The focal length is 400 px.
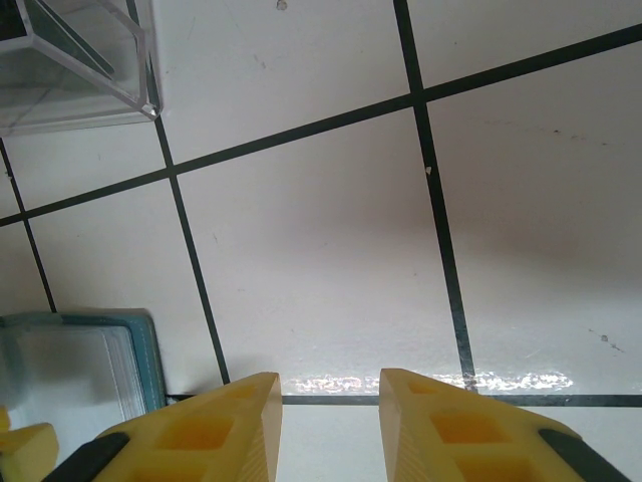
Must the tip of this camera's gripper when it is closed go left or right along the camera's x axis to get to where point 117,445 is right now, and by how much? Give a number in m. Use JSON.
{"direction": "left", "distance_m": 0.033}

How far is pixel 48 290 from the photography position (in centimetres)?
20.4

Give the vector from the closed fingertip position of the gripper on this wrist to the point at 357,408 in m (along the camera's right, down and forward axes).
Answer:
(0.012, 0.027, 0.056)

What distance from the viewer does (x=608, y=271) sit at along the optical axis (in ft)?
0.36

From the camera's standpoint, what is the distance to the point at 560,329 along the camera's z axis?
11.8 cm

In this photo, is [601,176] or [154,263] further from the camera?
[154,263]

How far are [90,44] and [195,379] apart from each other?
0.479 feet

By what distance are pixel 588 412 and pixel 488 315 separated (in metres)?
0.04

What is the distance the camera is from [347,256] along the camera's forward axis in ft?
0.46

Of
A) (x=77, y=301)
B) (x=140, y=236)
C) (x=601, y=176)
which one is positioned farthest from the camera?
(x=77, y=301)

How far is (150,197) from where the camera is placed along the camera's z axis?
6.55 inches

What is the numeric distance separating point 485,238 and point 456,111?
3.9cm

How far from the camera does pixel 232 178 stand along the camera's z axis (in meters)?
0.15

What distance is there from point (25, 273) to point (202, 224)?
12.2cm

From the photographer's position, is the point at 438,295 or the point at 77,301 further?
the point at 77,301

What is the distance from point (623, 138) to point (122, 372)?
21.1cm

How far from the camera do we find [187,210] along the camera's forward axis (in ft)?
0.53

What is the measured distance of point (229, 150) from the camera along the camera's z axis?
14.8 cm

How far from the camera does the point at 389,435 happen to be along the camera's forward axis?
0.261ft

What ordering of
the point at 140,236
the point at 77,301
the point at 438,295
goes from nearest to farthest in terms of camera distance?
the point at 438,295 < the point at 140,236 < the point at 77,301

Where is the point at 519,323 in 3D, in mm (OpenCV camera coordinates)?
(62, 24, 122)

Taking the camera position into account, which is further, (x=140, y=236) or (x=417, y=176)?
(x=140, y=236)

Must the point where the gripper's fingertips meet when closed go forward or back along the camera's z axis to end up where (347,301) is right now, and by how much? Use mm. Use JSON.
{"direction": "forward", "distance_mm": 49}

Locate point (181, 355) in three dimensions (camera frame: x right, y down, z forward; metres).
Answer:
(-0.063, 0.050, 0.178)

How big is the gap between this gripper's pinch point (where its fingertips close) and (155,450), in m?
0.04

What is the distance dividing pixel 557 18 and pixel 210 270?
0.14 metres

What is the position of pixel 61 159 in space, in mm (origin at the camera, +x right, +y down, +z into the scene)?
(-120, -40, 181)
